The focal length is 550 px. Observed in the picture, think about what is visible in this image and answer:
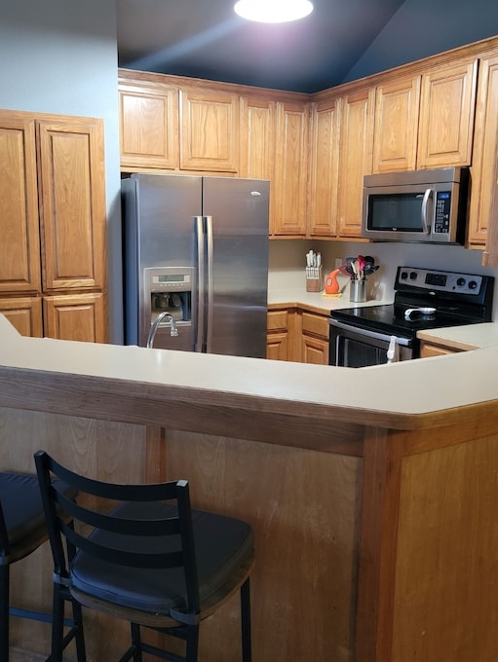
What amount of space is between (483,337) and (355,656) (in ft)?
5.91

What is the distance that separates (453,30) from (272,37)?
120cm

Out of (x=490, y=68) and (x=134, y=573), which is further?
(x=490, y=68)

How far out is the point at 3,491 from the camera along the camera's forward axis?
1623mm

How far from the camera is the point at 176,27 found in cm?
347

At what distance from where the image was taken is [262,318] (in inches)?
145

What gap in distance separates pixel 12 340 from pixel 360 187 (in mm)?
2638

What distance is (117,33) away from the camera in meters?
3.44

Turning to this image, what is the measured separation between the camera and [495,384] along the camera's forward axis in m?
1.49

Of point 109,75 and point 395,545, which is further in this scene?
point 109,75

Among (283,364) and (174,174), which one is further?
(174,174)

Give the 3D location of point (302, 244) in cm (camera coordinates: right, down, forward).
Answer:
(46, -74, 462)

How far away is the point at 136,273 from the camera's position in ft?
10.6

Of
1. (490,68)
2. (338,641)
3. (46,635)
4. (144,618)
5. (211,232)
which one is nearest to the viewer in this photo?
(144,618)

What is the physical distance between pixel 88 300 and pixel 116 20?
1.72 metres

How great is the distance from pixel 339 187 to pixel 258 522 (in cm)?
291

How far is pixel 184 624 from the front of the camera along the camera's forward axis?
1.18m

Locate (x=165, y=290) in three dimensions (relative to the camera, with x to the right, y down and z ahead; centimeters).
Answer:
(-51, -25, 329)

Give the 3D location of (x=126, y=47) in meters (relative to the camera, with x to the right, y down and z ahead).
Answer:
(-0.84, -1.93, 3.61)

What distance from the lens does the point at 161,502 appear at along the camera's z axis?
5.13ft

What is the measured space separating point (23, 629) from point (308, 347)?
254 centimetres

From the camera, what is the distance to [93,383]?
147cm

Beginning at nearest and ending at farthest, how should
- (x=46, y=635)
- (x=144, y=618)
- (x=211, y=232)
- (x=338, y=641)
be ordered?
(x=144, y=618) < (x=338, y=641) < (x=46, y=635) < (x=211, y=232)
